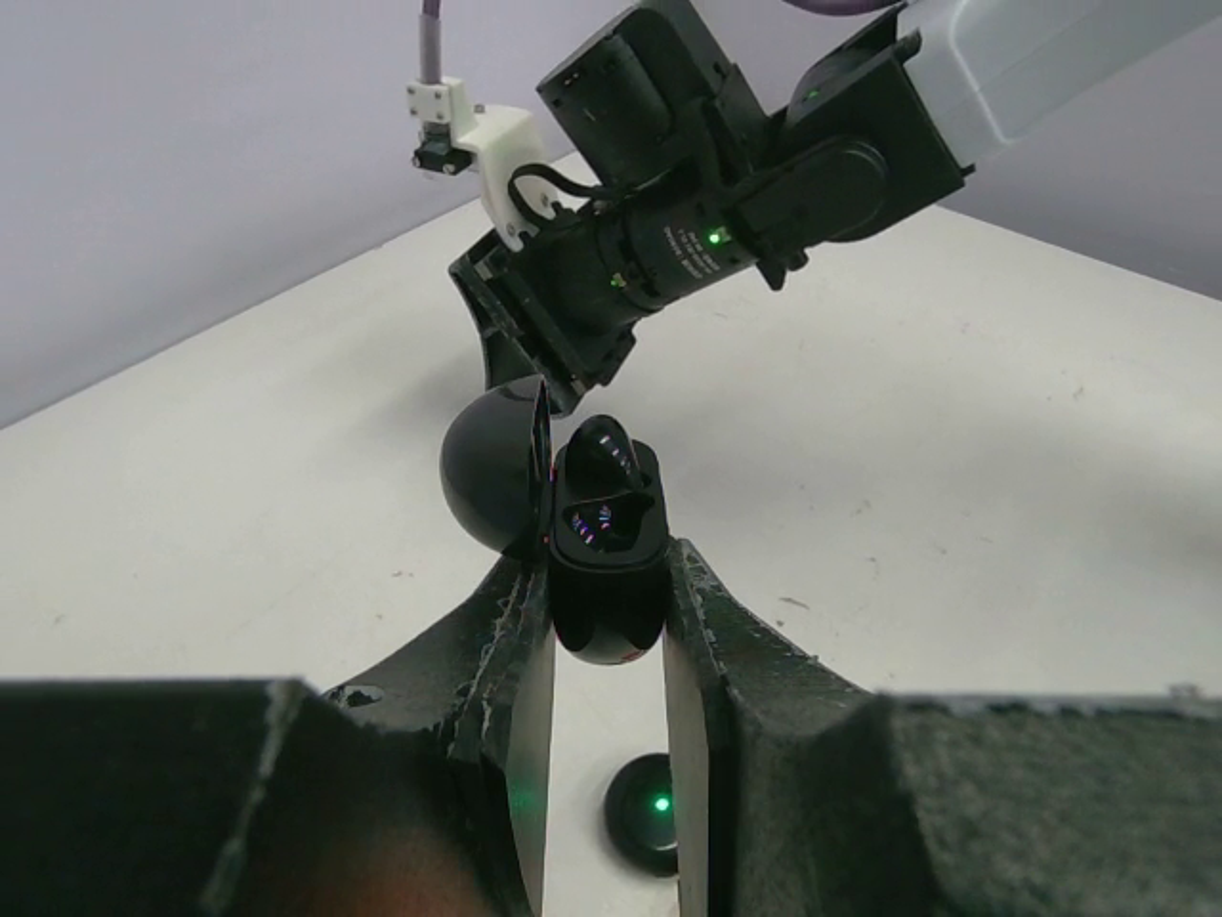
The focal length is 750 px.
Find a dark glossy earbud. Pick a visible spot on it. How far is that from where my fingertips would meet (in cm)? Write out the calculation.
Where the fingertips would meet: at (612, 556), depth ≈ 14.9 cm
Dark glossy earbud: at (499, 444), depth ≈ 12.3 cm
Forward = object depth - fingertip depth = 12.3 - 14.9 = -2.6 cm
Right of the fingertips ≈ -1.9 cm
Down from the fingertips ≈ -2.2 cm
Straight-line distance = √(forward² + right² + down²) = √((-2.6)² + (-1.9)² + (-2.2)²) = 3.9 cm
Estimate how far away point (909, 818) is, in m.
0.031
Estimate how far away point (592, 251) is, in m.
0.361
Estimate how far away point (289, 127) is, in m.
0.569
